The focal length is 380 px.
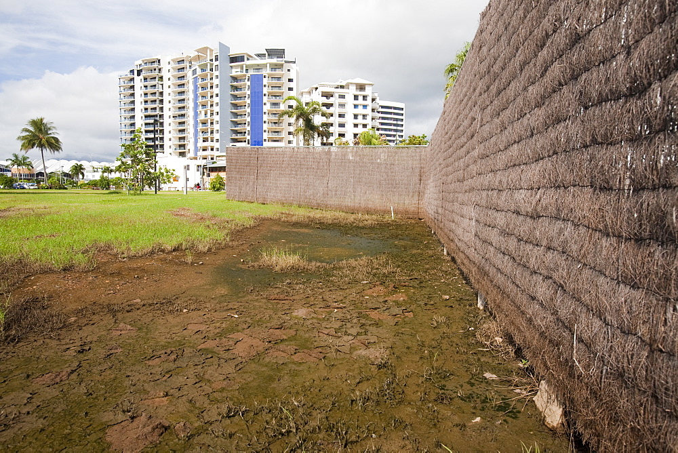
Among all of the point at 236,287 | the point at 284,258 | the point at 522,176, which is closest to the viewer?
the point at 522,176

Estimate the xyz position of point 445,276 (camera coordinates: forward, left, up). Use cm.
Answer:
(461, -130, -61)

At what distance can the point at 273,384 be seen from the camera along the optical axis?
6.75ft

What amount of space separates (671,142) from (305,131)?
3542cm

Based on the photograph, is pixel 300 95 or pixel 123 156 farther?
pixel 300 95

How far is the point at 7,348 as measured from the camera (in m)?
2.46

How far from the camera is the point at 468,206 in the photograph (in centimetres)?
409

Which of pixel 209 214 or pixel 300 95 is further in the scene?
pixel 300 95

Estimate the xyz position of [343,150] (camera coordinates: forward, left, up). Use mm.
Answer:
(13594, -160, 2739)

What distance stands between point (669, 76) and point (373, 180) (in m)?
12.1

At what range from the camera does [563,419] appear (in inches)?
63.0

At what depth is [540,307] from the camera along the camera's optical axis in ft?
6.08

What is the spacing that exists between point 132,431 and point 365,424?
1.04m

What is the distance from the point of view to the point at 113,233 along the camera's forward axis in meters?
6.47

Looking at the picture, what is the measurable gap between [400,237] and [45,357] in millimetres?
6626

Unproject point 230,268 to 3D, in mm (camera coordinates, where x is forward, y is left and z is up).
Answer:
(4789, 1380, -541)

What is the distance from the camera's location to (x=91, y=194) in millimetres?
22625

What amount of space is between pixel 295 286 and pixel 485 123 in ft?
8.09

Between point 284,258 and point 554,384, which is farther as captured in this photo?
point 284,258

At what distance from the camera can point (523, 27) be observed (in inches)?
92.1

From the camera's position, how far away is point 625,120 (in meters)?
1.21

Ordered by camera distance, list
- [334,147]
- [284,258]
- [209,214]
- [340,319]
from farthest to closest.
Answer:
1. [334,147]
2. [209,214]
3. [284,258]
4. [340,319]

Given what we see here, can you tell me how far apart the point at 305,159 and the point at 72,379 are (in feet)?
41.9
